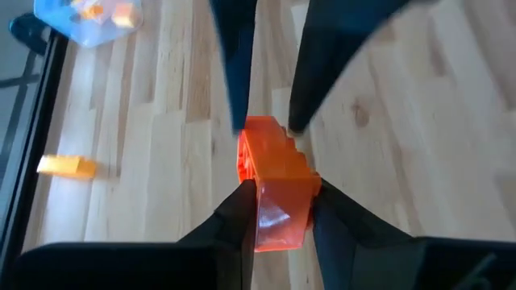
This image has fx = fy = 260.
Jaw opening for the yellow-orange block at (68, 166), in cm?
2.8 cm
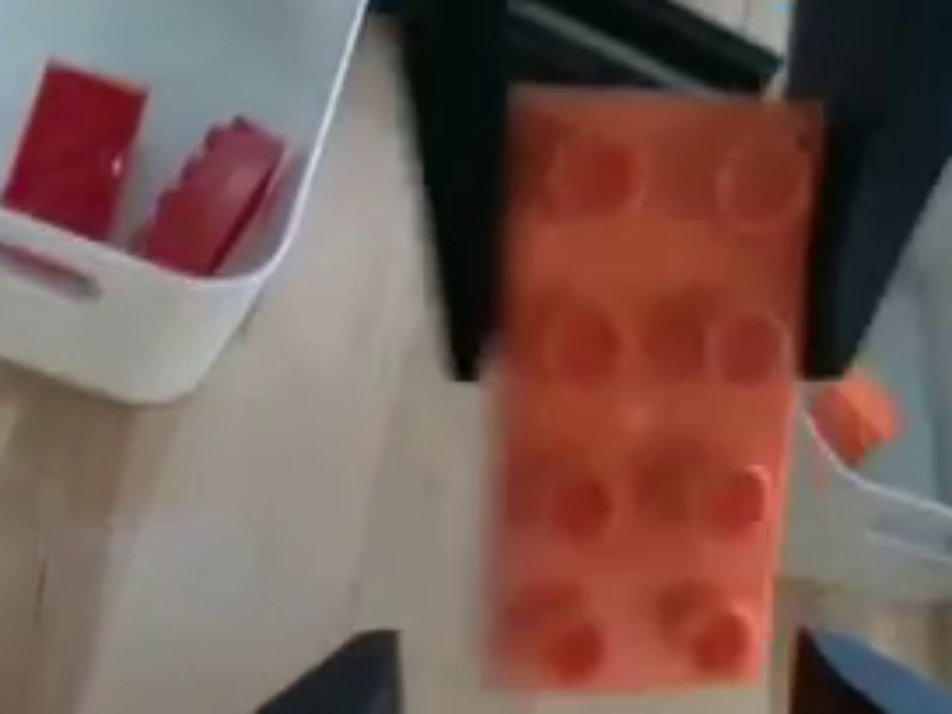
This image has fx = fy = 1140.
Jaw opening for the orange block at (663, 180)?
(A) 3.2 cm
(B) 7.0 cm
(A) 3.2 cm
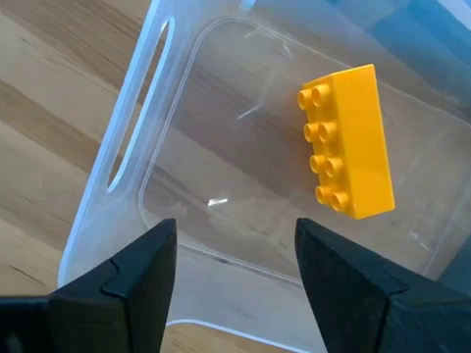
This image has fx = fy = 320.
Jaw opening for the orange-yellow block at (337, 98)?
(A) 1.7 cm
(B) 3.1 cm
(B) 3.1 cm
